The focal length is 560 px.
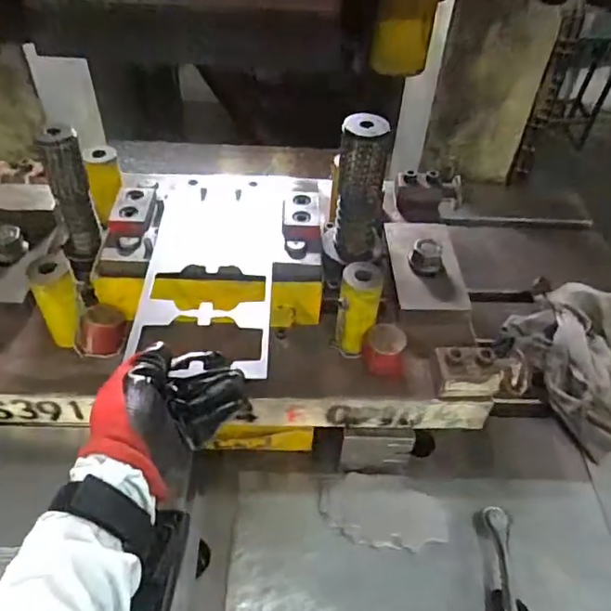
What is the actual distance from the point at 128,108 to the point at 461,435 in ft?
6.477

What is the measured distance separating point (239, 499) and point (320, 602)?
0.134 m

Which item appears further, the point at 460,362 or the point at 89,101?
the point at 89,101

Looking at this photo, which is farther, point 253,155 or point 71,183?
point 253,155

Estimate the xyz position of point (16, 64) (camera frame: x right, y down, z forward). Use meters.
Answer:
(-0.472, -0.393, 0.919)

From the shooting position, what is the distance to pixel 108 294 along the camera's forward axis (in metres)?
0.592

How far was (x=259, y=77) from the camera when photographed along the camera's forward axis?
216.4cm

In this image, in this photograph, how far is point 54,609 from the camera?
0.297 m

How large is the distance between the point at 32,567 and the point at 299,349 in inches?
13.31

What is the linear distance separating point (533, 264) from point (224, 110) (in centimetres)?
166.0

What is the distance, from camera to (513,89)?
94.6 cm

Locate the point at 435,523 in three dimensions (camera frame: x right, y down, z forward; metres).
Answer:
(0.140, 0.233, 0.604)

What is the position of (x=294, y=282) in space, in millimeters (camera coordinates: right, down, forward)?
(-11, -23, 573)

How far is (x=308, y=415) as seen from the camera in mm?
578

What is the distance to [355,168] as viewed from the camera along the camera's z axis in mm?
550

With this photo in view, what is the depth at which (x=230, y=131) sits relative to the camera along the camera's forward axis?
7.727ft

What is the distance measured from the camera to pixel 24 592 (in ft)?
0.993

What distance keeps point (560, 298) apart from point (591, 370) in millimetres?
126

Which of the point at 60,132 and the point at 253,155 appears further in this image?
the point at 253,155

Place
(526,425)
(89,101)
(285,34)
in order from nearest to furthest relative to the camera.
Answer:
(526,425)
(89,101)
(285,34)

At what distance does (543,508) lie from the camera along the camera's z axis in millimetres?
624

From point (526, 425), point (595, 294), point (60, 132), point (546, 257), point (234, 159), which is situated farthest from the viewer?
point (234, 159)

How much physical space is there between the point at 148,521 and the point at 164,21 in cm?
212.1
